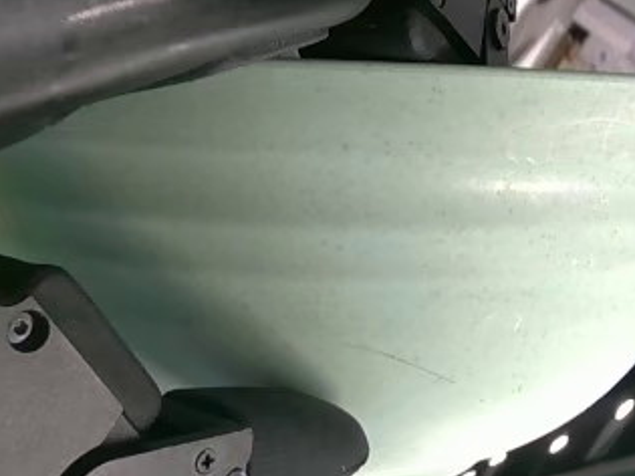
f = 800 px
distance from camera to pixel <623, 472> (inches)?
208.6 inches
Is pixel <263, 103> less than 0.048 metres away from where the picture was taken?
No
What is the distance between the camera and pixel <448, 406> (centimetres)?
14.8 centimetres
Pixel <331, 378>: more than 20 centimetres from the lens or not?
No
